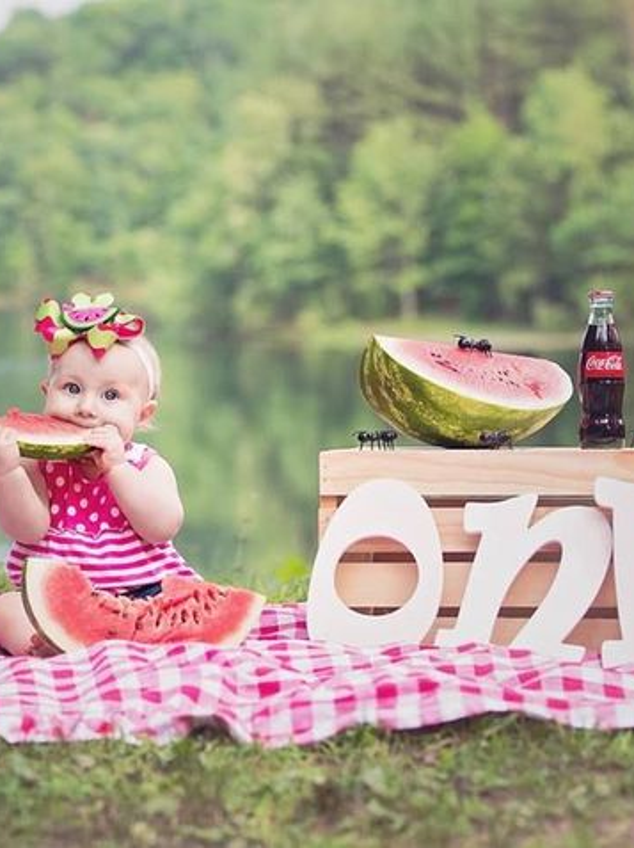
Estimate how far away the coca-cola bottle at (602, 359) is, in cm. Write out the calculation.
Edge pixels: (602, 289), (602, 448)
Real span: about 39.0 cm
Span in the image = 448 - 289 = 159 px
Focal length: about 1830 px
Depth = focal length * real span / span in the image = 1830 * 39.0 / 159 = 448.9 cm
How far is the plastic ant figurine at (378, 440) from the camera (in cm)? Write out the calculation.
Edge pixels: (354, 435), (397, 435)
Real span: about 10.6 cm
Span in the image = 397 - 354 = 43 px
Depth = focal length * real span / span in the image = 1830 * 10.6 / 43 = 451.1 cm
